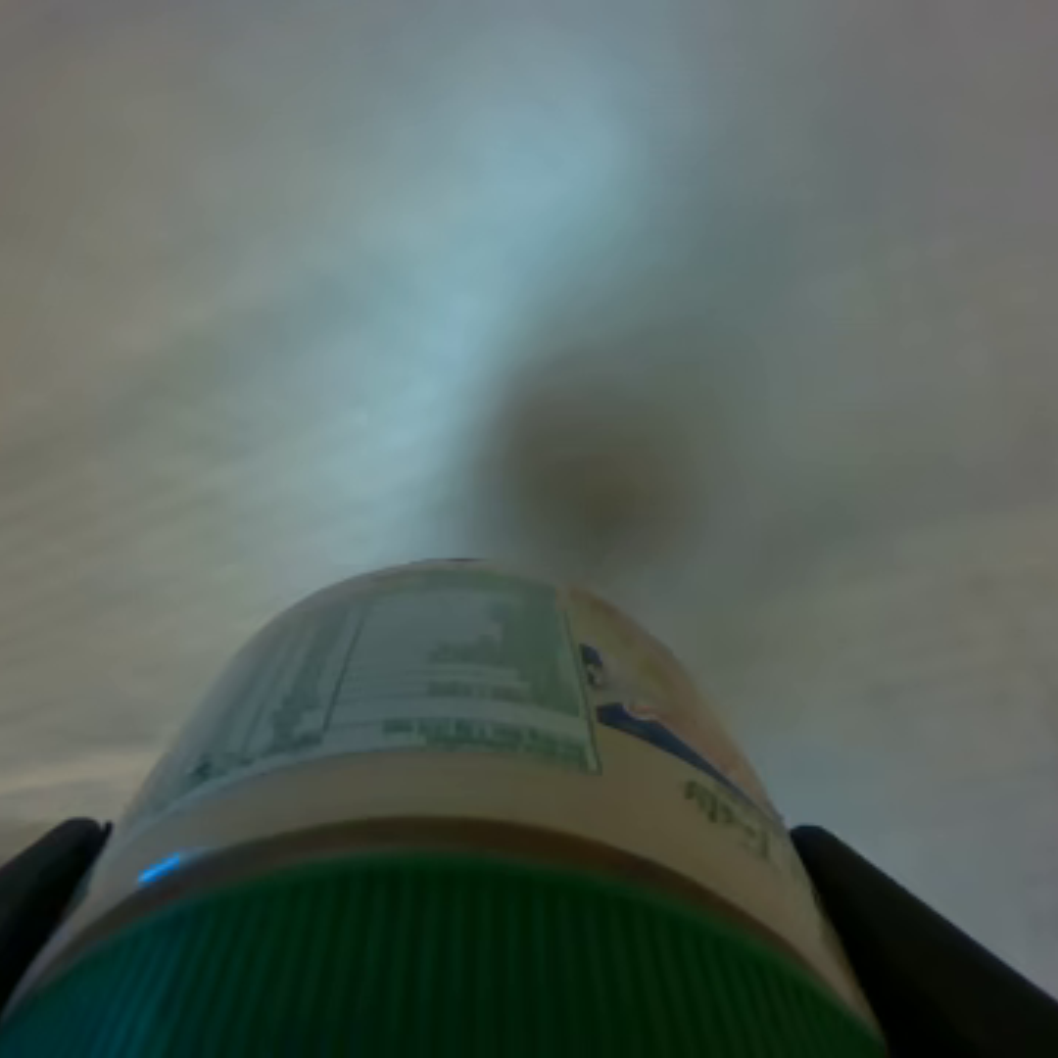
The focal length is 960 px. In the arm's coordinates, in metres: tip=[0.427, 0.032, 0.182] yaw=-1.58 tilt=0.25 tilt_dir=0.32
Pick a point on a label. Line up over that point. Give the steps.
Label: pixel (415, 674)
Spot straight below the gripper: (510, 522)
Offset right in the image: about -0.002 m
Offset up in the image: about 0.024 m, after correcting for the viewing angle (in raw pixels, the point is below the landing spot)
Image right, in the arm's axes = (cos(yaw), sin(yaw)) = (cos(-1.58), sin(-1.58)) = (-0.009, -1.000)
Image up, in the arm's axes = (-sin(yaw), cos(yaw)) = (1.000, -0.009)
Move = offset right * image right + offset up * image up = -0.002 * (-0.009, -1.000) + 0.024 * (1.000, -0.009) = (0.024, 0.002) m
Goal = tip + move = (0.427, 0.032) + (0.024, 0.002) = (0.451, 0.034) m
Distance to move = sqrt(0.024^2 + 0.002^2) = 0.024 m
Lined up to begin with (within 0.02 m)? 0.024 >= 0.02, so no
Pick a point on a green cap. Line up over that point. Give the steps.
Green cap: pixel (462, 956)
Spot straight below the gripper: (510, 522)
Offset right in the image: about 0.004 m
Offset up in the image: about 0.016 m, after correcting for the viewing angle (in raw pixels, the point is below the landing spot)
Image right, in the arm's axes = (cos(yaw), sin(yaw)) = (cos(-1.58), sin(-1.58)) = (-0.009, -1.000)
Image up, in the arm's axes = (-sin(yaw), cos(yaw)) = (1.000, -0.009)
Move = offset right * image right + offset up * image up = 0.004 * (-0.009, -1.000) + 0.016 * (1.000, -0.009) = (0.016, -0.004) m
Goal = tip + move = (0.427, 0.032) + (0.016, -0.004) = (0.443, 0.028) m
Distance to move = sqrt(0.016^2 + (-0.004)^2) = 0.016 m
Lined up to begin with (within 0.02 m)? 0.016 < 0.02, so yes
